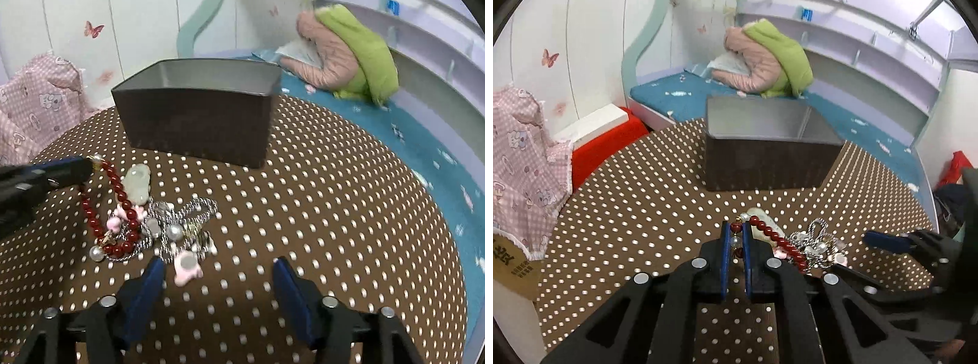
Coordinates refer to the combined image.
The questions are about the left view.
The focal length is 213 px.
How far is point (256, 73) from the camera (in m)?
0.157
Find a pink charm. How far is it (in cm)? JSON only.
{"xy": [186, 270], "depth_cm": 12.4}
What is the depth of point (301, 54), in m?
0.945
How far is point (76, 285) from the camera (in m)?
0.121
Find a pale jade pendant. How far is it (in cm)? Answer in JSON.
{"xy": [139, 186], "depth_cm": 16.4}
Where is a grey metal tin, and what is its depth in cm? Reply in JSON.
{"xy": [198, 120], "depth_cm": 15.8}
